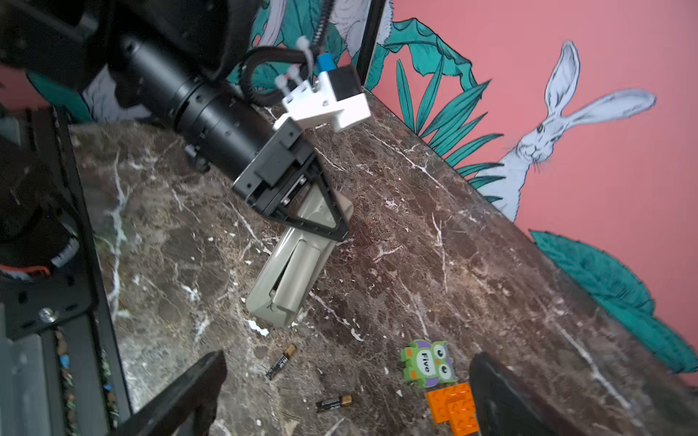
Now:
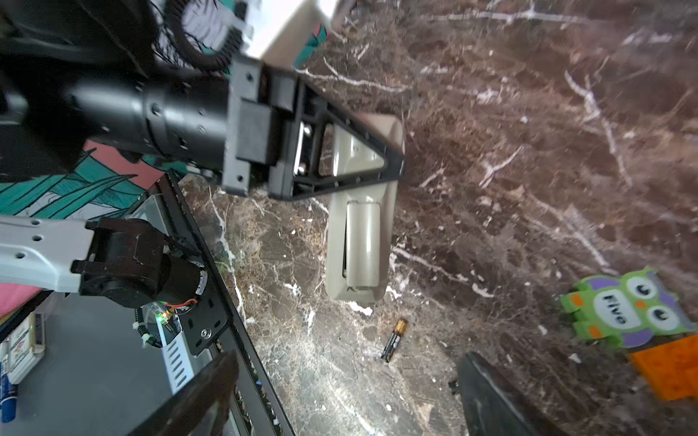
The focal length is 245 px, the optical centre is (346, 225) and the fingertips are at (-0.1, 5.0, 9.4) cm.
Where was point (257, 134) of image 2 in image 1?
[277, 166]
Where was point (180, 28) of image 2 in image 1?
[253, 69]
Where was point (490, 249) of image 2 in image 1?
[369, 306]
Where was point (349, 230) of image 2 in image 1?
[293, 260]
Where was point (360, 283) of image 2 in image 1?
[283, 304]
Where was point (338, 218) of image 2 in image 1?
[288, 247]
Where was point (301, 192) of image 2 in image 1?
[275, 216]
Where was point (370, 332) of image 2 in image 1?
[261, 351]
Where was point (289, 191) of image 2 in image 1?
[269, 211]
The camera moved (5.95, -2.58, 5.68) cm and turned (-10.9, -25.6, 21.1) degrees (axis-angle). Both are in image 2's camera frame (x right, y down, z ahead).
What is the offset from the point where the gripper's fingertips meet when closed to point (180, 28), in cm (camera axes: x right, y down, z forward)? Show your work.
Match in image 1: (253, 69)
Lens distortion: small
With the camera's turn undone = (253, 69) rotated by (10.9, 25.6, -21.1) degrees = (302, 46)
Shift in x = 302 - 180 = 122 px
Pixels from centre = 302 - 346 = -44 px
Depth = (focal length × move right - pixels from centre × move ahead) / shift = (245 × 5.95 - (-44) × 5.68) / 122 = (1457.75 - (-249.92)) / 122 = 1707.67 / 122 = 14.0 cm
Right of the camera ≈ -9.5 cm
Down from the camera ≈ -10.6 cm
Offset = (right, down, depth) - fingertips = (-9.5, -10.6, 14.0) - (-0.1, 5.0, 9.4) = (-9.4, -15.6, 4.6) cm
Between the fingers? no
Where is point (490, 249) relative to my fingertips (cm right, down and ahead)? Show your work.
Match in image 1: (369, 306)
Lens distortion: small, but non-square pixels can throw off triangulation
Depth ≈ 27.3 cm
Right of the camera ≈ 16.2 cm
Down from the camera ≈ 2.5 cm
Offset = (right, down, depth) - fingertips = (16.2, 2.5, 27.3) - (-0.1, 5.0, 9.4) = (16.3, -2.5, 17.9) cm
Between the fingers? no
